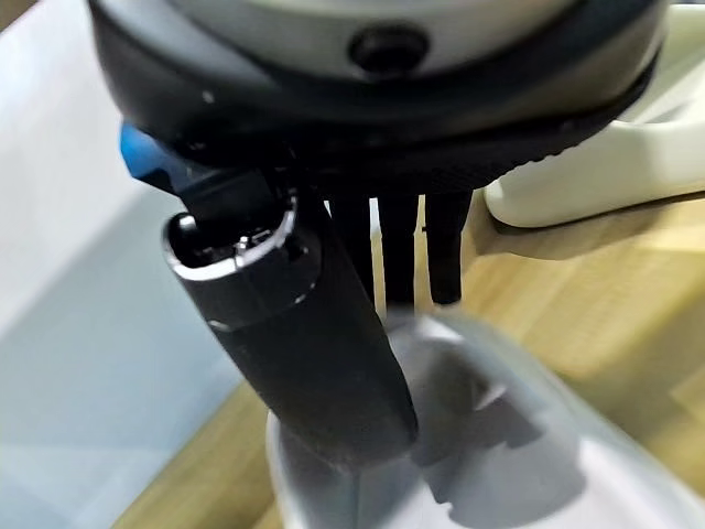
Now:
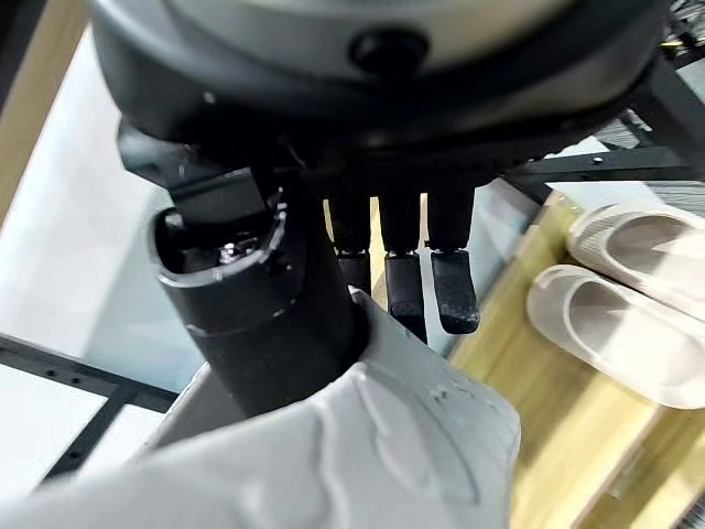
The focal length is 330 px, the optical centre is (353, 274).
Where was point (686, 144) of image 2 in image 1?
out of view
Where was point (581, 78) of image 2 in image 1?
on the gripper
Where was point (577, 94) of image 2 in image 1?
on the gripper
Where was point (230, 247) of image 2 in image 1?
moved
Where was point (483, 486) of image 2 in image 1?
out of view
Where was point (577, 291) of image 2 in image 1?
out of view
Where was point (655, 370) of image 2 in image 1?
out of view
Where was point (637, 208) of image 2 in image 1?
out of view
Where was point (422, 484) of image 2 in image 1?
out of view
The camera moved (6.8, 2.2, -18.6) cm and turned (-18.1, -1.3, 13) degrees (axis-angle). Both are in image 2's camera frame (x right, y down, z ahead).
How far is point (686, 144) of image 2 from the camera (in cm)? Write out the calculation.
Same point in image 1: out of view, so can't triangulate
Estimated depth ~ 23.3 cm
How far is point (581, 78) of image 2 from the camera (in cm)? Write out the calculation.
Same point in image 1: it moves with the camera, so can't triangulate
Estimated depth ~ 4.8 cm
